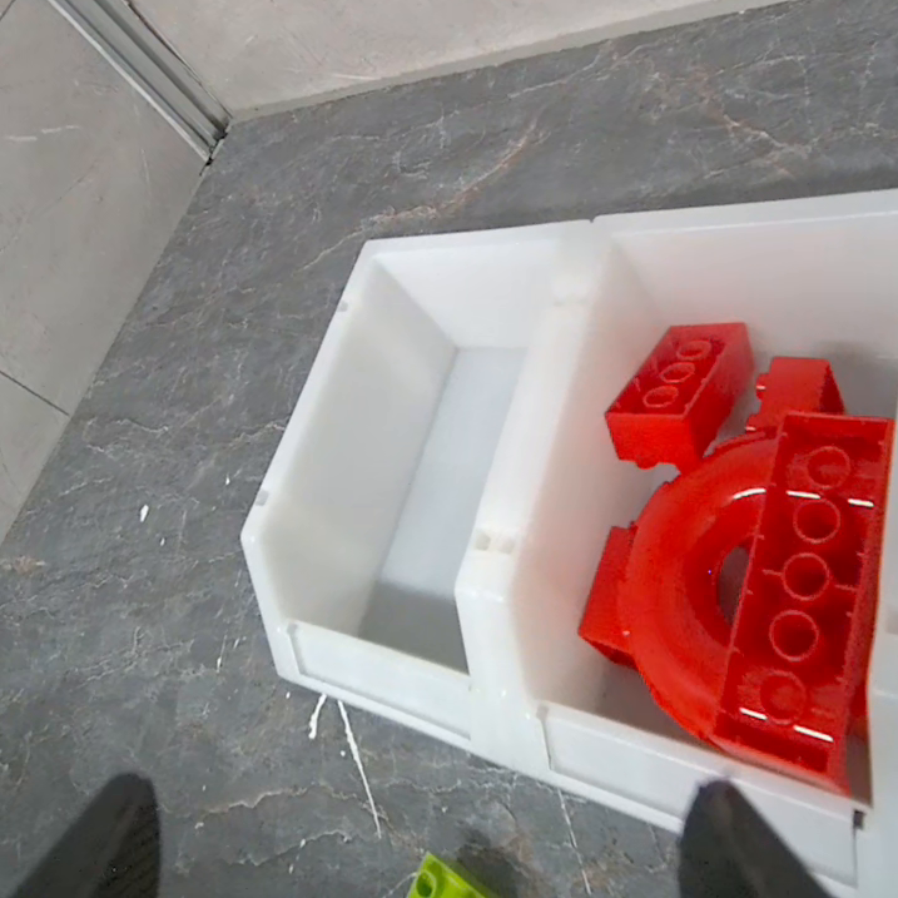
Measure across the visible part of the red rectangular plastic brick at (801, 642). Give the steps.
True size ≈ 9.5 cm
Opposite edges: (781, 766), (838, 416)
Size in the image = √((838 - 781)² + (766 - 416)²) = 355 px
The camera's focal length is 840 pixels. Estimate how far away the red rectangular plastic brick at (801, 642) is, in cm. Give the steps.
Distance = focal length × true size / size in the image = 840 × 9.5 / 355 = 22.5 cm
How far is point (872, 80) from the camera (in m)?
0.379
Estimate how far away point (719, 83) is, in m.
0.432
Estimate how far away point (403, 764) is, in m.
0.338
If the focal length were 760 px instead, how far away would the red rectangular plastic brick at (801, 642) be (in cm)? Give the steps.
Distance = focal length × true size / size in the image = 760 × 9.5 / 355 = 20.3 cm
